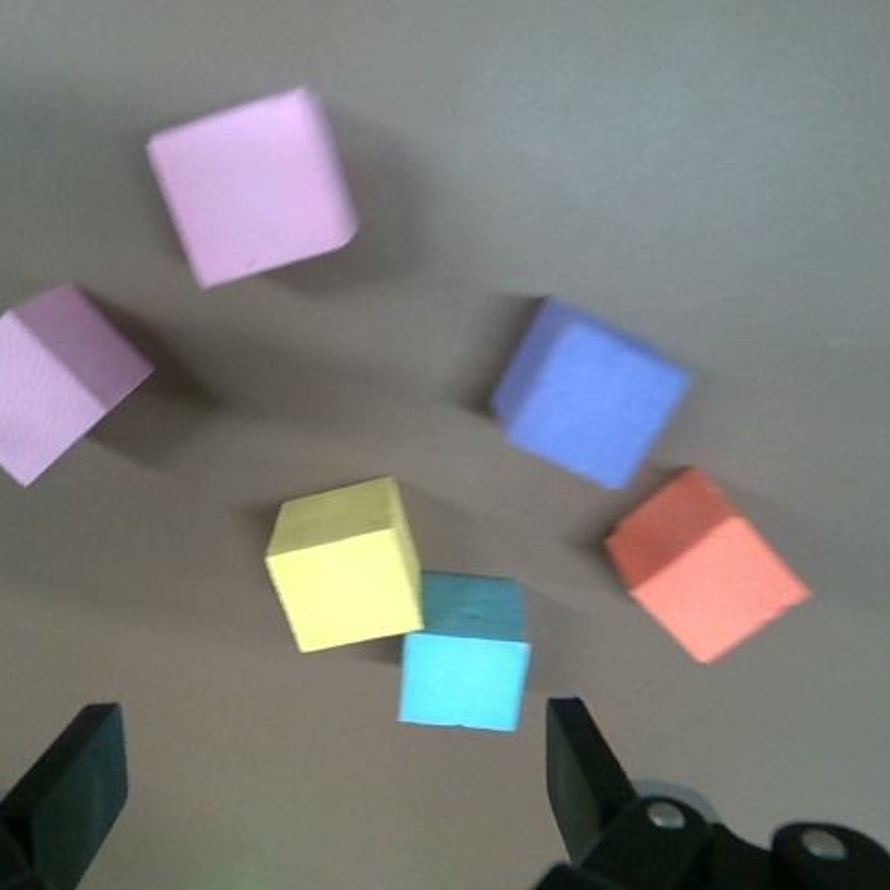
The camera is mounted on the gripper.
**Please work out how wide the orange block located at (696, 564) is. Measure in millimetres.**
81 millimetres.

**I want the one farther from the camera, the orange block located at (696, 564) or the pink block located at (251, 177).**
The orange block.

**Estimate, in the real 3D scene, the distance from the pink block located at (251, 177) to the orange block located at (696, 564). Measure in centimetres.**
26.3 centimetres.

